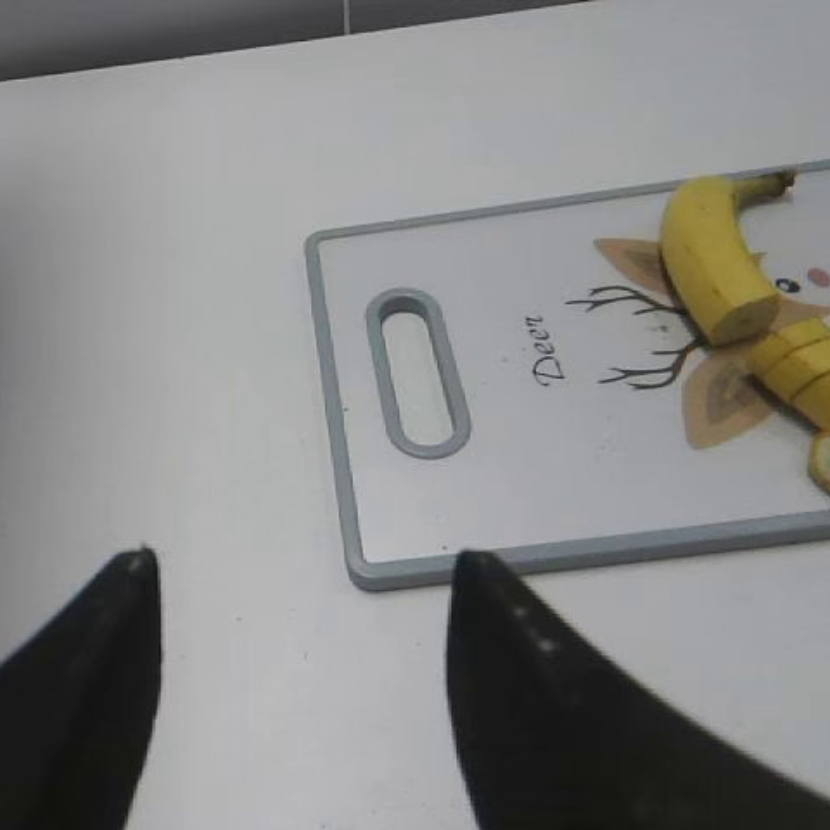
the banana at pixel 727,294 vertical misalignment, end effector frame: down 2.6 centimetres
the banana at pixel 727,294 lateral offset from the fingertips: right 19.8 centimetres
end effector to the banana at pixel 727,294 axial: 28.6 centimetres
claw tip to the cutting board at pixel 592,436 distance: 30.5 centimetres
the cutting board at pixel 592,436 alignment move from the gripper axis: right 13.5 centimetres, down 8.6 centimetres
